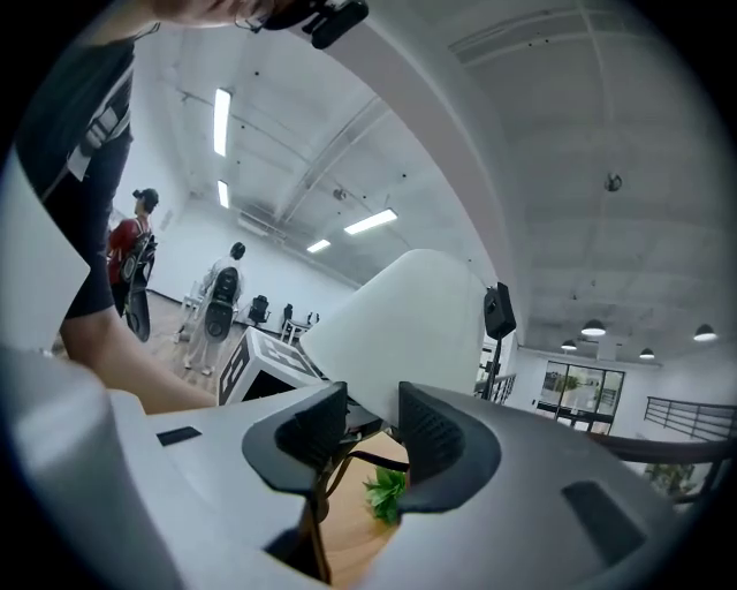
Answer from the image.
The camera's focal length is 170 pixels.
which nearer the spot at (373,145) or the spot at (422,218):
the spot at (373,145)
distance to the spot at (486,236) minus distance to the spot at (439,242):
-2.9 metres
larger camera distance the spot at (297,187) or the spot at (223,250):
the spot at (223,250)
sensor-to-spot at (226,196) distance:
3.0 metres
